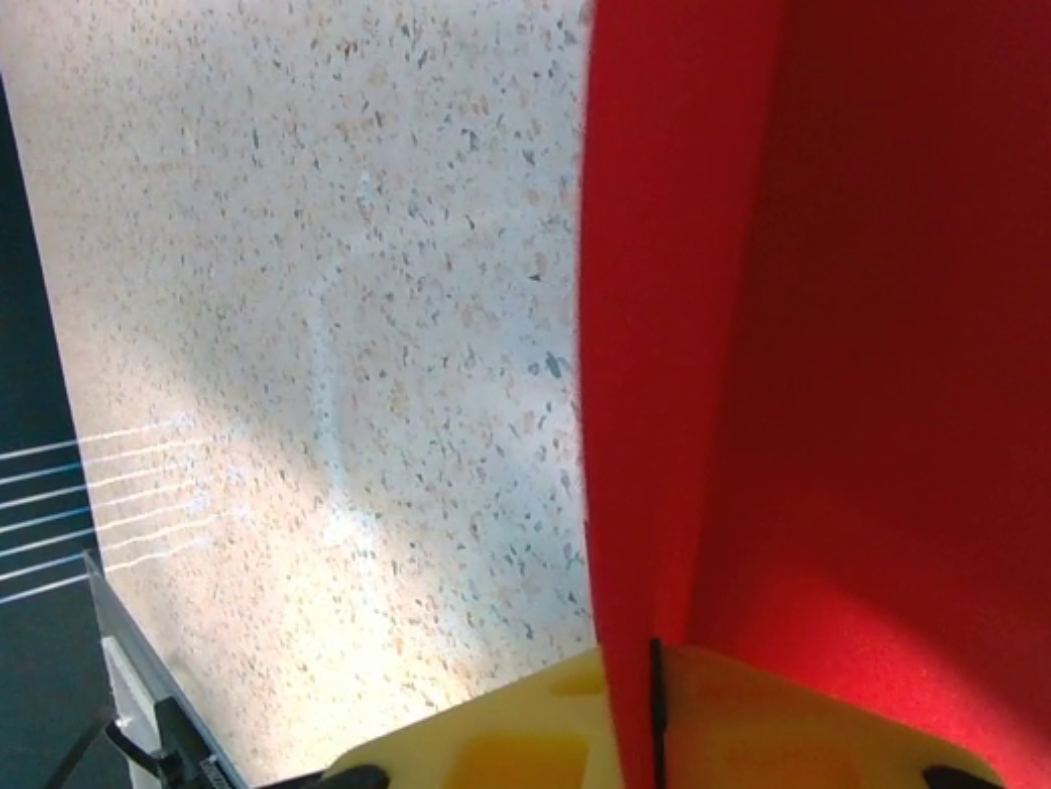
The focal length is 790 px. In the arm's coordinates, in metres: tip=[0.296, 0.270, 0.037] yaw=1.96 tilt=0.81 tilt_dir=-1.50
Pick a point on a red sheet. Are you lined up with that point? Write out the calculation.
Red sheet: pixel (930, 315)
Going straight down, the gripper lands at: (764, 615)
Gap right in the picture ≈ 0.020 m
Gap up in the picture ≈ 0.043 m
Picture right, in the arm's axes = (cos(yaw), sin(yaw)) = (cos(1.96), sin(1.96)) = (-0.379, 0.925)
Picture up, in the arm's axes = (-sin(yaw), cos(yaw)) = (-0.925, -0.379)
Move = gap right × picture right + gap up × picture up = 0.020 × (-0.379, 0.925) + 0.043 × (-0.925, -0.379) = (-0.047, 0.002) m
Goal = tip + move = (0.296, 0.270) + (-0.047, 0.002) = (0.249, 0.272) m
Length of the move = √((-0.047)² + 0.002²) = 0.047 m
Lined up (within 0.02 m)? 0.047 ≥ 0.02, so no
